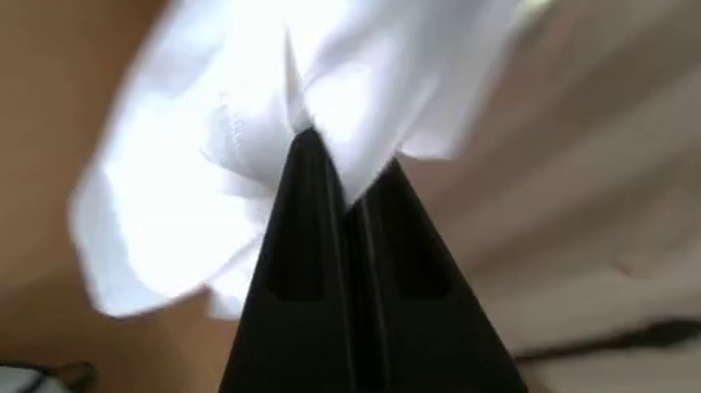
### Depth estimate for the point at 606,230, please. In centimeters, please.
It's 92.8 centimeters away.

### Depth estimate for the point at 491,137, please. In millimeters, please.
I'd estimate 999 millimeters.

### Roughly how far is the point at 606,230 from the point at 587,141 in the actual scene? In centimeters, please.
I get 19.2 centimeters.

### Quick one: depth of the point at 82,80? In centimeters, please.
128.4 centimeters.

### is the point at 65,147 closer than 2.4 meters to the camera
yes

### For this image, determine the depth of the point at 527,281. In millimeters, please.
1105 millimeters, roughly.

